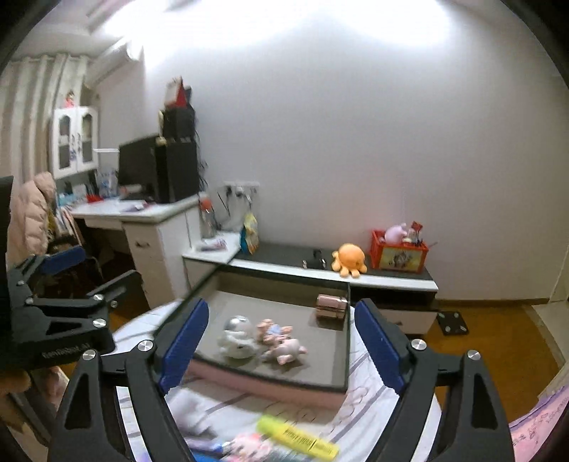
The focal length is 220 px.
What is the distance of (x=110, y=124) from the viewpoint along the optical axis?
1.404 metres

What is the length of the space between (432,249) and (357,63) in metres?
1.281

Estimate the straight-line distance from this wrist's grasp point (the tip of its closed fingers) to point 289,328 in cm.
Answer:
20.9

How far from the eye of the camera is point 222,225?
1.492 metres

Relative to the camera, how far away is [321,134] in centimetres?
113.7

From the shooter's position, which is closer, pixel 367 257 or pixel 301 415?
pixel 301 415

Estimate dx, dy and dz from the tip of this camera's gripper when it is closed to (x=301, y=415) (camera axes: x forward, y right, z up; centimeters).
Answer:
(8.7, 2.6, -18.2)

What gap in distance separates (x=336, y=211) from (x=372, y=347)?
125.8 centimetres

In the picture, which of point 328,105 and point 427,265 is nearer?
point 328,105

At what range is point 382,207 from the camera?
1.216m

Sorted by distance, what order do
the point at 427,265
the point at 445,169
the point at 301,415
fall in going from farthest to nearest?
the point at 427,265 → the point at 445,169 → the point at 301,415

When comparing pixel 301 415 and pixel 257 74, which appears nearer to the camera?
pixel 301 415

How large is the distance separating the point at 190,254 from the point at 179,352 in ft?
4.040

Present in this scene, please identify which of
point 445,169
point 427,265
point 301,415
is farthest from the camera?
point 427,265

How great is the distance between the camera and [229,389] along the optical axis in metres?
0.250

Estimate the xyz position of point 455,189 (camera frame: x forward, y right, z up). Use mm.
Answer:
(1039, 1123, 350)

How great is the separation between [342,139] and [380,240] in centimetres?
62.3

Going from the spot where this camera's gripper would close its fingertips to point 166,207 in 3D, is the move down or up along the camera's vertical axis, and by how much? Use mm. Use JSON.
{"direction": "up", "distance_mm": 240}

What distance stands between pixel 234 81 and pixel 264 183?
728 millimetres

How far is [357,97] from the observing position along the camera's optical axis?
99.6cm

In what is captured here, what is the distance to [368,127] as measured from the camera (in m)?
1.055

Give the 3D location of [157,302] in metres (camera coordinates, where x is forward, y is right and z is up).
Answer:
(1.227, -0.792, -0.378)

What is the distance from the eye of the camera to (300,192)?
4.260ft

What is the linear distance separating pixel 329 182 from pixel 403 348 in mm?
1250

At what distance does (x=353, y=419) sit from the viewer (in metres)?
0.201

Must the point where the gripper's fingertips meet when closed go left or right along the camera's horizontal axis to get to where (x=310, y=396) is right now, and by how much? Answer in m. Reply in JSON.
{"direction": "right", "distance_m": 0.035}

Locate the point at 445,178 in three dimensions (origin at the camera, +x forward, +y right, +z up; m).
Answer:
(1.038, 1.026, 0.407)
